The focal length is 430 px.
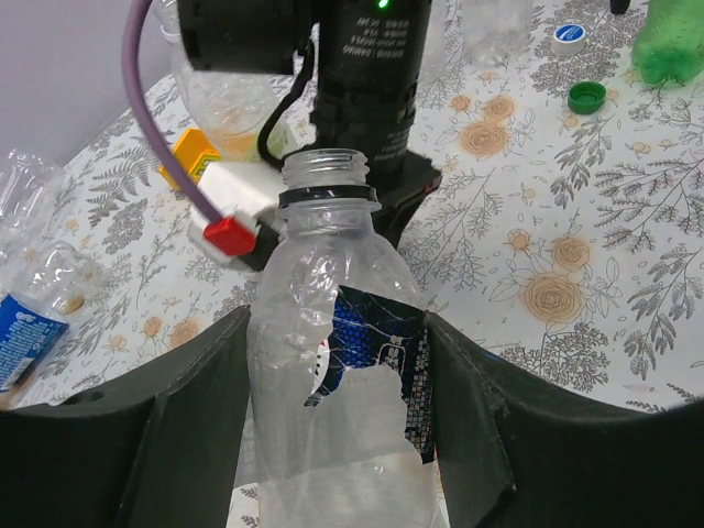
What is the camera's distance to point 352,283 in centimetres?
11.0

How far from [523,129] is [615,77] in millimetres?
101

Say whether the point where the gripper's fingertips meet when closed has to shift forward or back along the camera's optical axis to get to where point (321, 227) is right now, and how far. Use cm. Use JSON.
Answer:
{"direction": "back", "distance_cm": 3.0}

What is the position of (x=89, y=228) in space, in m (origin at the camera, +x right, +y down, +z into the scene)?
(-0.295, -0.046, 0.497)

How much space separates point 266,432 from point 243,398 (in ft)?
0.08

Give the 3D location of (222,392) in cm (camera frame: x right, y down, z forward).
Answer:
(-3.1, 3.2, 11.1)

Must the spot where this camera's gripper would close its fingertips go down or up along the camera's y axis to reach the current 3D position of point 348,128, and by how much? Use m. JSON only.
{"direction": "up", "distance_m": 0.095}

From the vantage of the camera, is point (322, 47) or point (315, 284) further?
point (322, 47)

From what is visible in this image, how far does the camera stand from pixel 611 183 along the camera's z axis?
351 millimetres

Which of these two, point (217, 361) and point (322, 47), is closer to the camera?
point (217, 361)

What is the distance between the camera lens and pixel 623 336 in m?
0.29

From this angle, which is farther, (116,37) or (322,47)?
(116,37)

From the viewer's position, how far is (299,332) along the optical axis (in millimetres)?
109

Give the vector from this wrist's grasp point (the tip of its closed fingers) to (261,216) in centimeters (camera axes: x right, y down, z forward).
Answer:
(-3.9, -4.4, 6.3)

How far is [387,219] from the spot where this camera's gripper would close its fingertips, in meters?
0.17

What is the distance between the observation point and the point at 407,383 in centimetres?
11.1

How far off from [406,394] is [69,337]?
42.8 cm

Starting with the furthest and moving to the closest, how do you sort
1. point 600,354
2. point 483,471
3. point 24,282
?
point 24,282, point 600,354, point 483,471

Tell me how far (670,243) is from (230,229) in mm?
315

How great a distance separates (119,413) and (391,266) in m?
0.08

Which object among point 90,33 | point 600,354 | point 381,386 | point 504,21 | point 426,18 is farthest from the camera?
point 90,33

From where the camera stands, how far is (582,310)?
1.011ft

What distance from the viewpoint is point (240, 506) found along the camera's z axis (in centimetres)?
30.5

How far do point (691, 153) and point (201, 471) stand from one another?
1.391 ft

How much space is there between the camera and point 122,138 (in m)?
0.57

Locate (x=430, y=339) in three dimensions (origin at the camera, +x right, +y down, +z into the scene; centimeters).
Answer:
(2.6, 2.1, 12.9)

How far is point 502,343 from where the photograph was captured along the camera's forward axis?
1.023 feet
